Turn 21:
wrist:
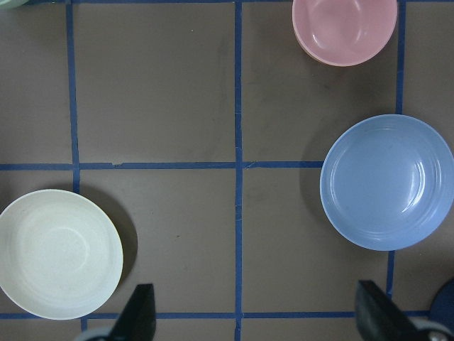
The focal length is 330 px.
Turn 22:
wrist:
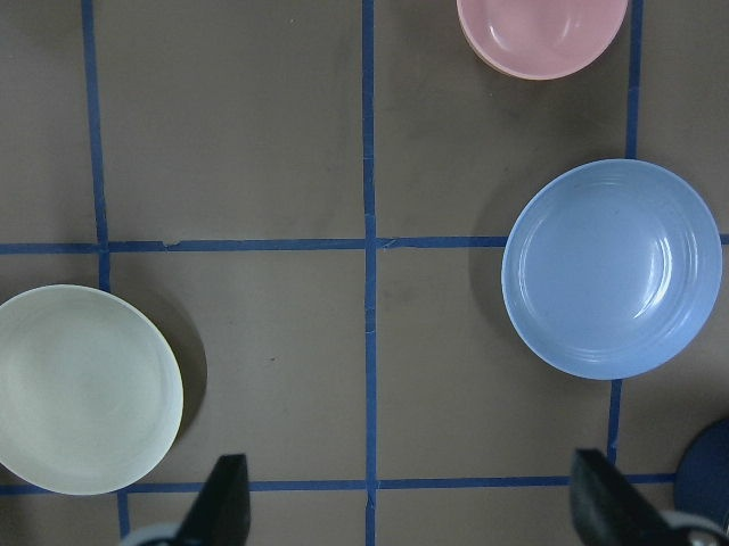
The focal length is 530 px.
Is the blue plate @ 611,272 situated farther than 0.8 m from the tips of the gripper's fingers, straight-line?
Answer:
No
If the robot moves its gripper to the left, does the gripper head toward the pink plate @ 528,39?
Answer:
No
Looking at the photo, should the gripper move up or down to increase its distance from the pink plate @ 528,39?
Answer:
Down
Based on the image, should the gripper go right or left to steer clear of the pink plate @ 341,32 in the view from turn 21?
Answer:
Left
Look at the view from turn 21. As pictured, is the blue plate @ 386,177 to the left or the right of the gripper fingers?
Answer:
Right
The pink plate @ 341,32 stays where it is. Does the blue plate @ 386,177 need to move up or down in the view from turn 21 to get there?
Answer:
Up
